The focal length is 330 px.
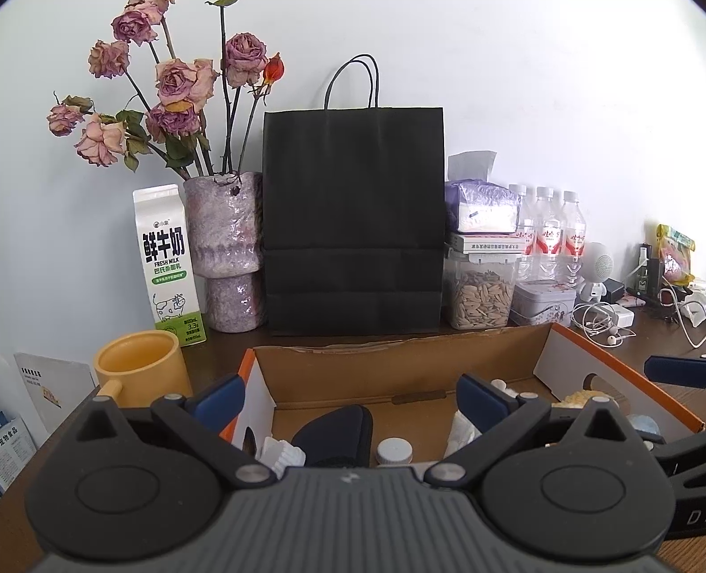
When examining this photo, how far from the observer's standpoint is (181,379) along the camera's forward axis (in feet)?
0.929

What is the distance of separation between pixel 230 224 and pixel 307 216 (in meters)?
0.109

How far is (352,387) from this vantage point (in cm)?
31.8

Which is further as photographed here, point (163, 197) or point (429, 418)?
point (163, 197)

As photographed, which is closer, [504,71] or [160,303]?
[160,303]

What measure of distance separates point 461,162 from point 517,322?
0.893 ft

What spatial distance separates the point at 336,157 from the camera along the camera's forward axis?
43.6cm

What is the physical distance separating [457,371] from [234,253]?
0.334m

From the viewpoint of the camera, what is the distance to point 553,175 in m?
0.537

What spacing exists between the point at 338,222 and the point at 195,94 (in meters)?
0.261

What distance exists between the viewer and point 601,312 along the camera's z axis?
466 millimetres

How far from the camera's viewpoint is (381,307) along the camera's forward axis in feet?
1.584

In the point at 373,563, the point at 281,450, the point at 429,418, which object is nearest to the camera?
the point at 373,563

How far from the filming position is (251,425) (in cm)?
23.0

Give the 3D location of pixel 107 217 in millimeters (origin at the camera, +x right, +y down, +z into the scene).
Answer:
(-511, -147, 543)

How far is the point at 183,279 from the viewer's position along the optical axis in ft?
1.395

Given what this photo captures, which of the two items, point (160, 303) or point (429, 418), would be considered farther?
point (160, 303)

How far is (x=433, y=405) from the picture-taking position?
0.314 meters

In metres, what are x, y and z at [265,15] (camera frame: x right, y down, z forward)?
(-0.158, -0.497, 0.443)

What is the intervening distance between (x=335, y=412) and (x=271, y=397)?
0.310 feet

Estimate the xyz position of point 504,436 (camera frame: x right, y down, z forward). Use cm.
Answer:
(3.7, 3.7, 7.0)

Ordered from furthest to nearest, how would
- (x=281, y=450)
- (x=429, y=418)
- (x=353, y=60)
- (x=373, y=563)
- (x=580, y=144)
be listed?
(x=580, y=144) > (x=353, y=60) > (x=429, y=418) > (x=281, y=450) > (x=373, y=563)

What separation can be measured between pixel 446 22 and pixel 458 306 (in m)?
0.519
